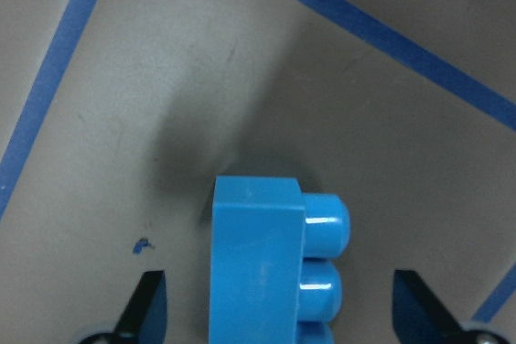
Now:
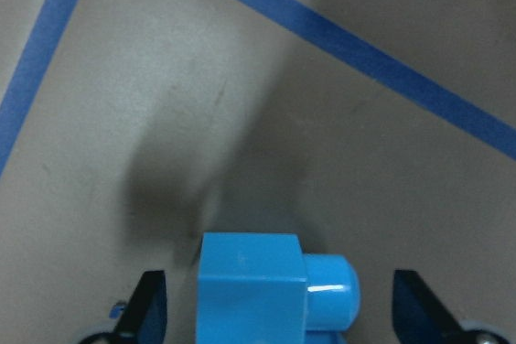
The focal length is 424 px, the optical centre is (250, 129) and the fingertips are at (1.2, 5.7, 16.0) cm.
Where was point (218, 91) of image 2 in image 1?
[229, 49]
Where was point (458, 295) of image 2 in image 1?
[437, 236]
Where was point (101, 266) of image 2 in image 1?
[126, 206]
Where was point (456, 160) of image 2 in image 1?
[434, 113]
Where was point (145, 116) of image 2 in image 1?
[166, 71]
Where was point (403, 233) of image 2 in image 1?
[388, 178]
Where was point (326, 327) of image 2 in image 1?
[320, 253]
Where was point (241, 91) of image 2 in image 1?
[249, 50]
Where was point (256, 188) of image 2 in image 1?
[262, 137]
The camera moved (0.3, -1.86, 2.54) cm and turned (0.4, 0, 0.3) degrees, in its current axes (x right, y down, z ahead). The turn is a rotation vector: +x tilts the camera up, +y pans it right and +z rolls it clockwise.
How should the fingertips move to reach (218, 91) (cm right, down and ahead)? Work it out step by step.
Same point in image 1: (229, 49)
Lens distortion: small
Corrected for the turn = (229, 49) rotated by (-0.4, 0, -0.3) degrees = (229, 52)
Shift in y = 52 - 91 = -39 px
Pixels from centre = 52 - 129 = -77 px
Depth = (focal length * move down - pixels from centre * move ahead) / shift = (424 * (-1.86) - (-77) * 2.54) / (-39) = (-788.64 - (-195.58)) / (-39) = -593.06 / (-39) = 15.2 cm
Right of the camera = (x - centre x) * depth / focal length = (218 - 250) * 15.2 / 424 = -1.1 cm
Down from the camera = (y - centre y) * depth / focal length = (91 - 129) * 15.2 / 424 = -1.4 cm
Offset = (right, down, depth) - fingertips = (-1.1, -1.4, 15.2) - (1.2, 5.7, 16.0) = (-2.3, -7.1, -0.8) cm
Would closing now pinch that exact spot? no
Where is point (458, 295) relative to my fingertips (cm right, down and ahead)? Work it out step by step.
Same point in image 1: (437, 236)
Lens distortion: small
Corrected for the turn = (437, 236) rotated by (-0.4, 0, -0.3) degrees = (438, 238)
Shift in y = 238 - 295 = -57 px
Pixels from centre = 238 - 129 = 109 px
Depth = (focal length * move down - pixels from centre * move ahead) / shift = (424 * (-1.86) - 109 * 2.54) / (-57) = (-788.64 - 276.86) / (-57) = -1065.5 / (-57) = 18.7 cm
Right of the camera = (x - centre x) * depth / focal length = (458 - 250) * 18.7 / 424 = 9.2 cm
Down from the camera = (y - centre y) * depth / focal length = (295 - 129) * 18.7 / 424 = 7.3 cm
Offset = (right, down, depth) - fingertips = (9.2, 7.3, 18.7) - (1.2, 5.7, 16.0) = (8.0, 1.6, 2.7) cm
Would closing now pinch that exact spot? no
